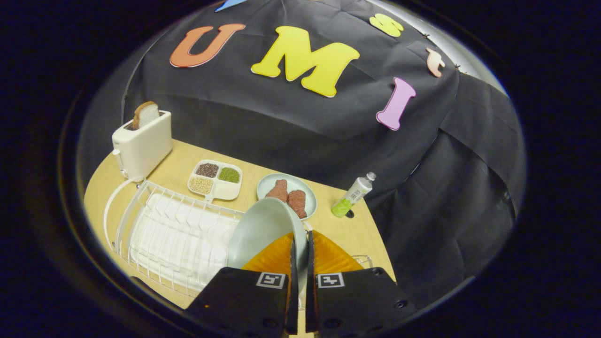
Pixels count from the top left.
- Estimate depth: the spot at column 373, row 217.
- It's about 94.6 centimeters away.
- What is the range offset of the spot at column 226, row 178 behind the spot at column 206, row 254?
- Something like 21.0 centimeters.
- i need the depth for the spot at column 281, row 178
- 52.7 centimeters.
- Estimate how far the spot at column 373, row 217 lies from the spot at column 281, row 178 in the physical scene.
- About 77.5 centimeters, straight-line.
- Depth-wise, which is further back, the spot at column 189, row 180 or the spot at column 310, row 145?
- The farther one is the spot at column 310, row 145.
- Next, the distance between the spot at column 226, row 178 and the spot at column 206, row 254.
- Just about 27.5 centimeters.
- does the camera sit more than 90 centimeters from the spot at column 359, row 198
- Nope.
- Please give distance of the spot at column 189, row 180 from the spot at column 310, row 145.
- Estimated: 47.4 centimeters.
